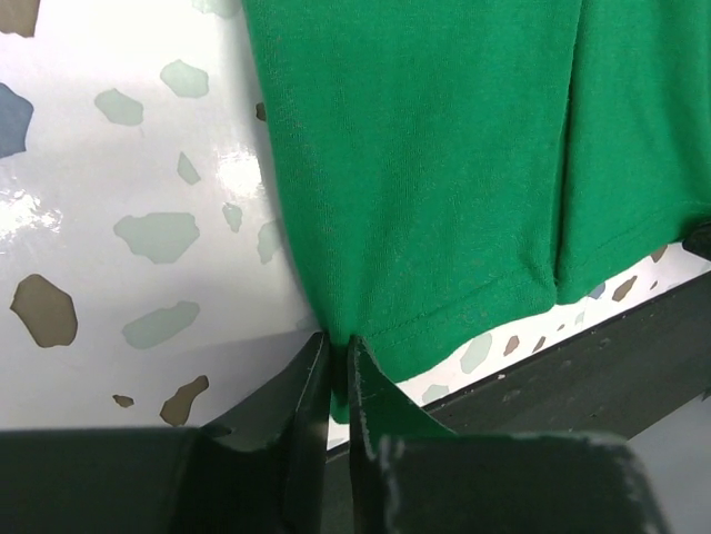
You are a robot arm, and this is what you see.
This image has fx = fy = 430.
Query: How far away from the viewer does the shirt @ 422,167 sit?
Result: It's about 14.2 centimeters away.
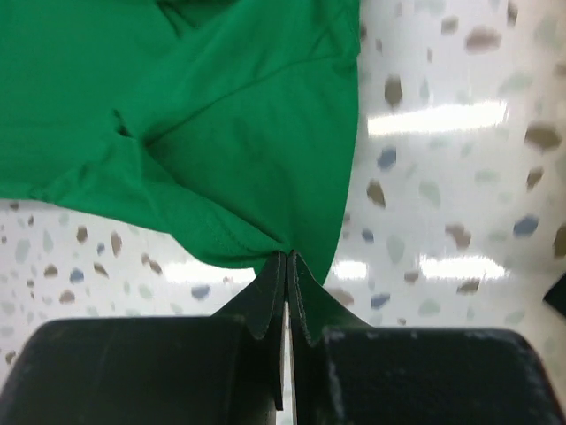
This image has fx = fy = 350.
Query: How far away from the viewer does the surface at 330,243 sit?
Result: It's about 25.5 centimeters away.
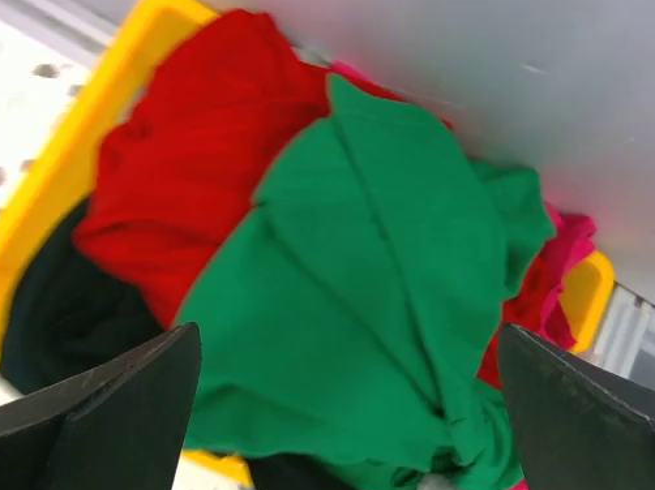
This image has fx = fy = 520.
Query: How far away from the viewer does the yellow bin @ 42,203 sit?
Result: It's about 29.5 centimeters away.
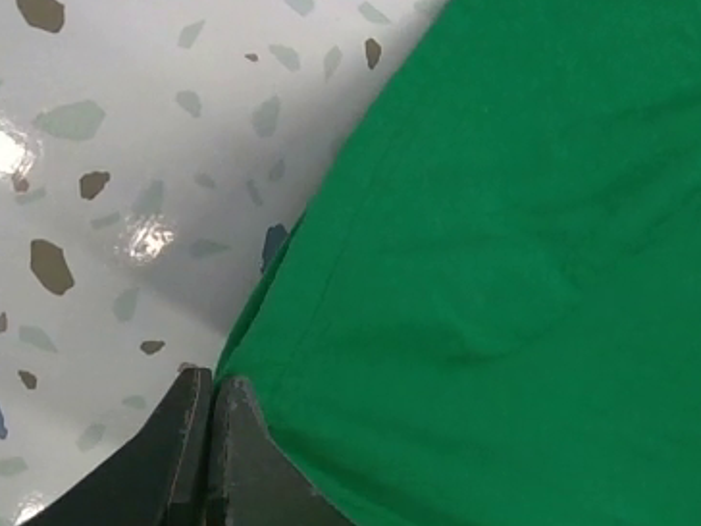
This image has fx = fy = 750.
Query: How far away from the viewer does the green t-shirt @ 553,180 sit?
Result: It's about 34.5 centimeters away.
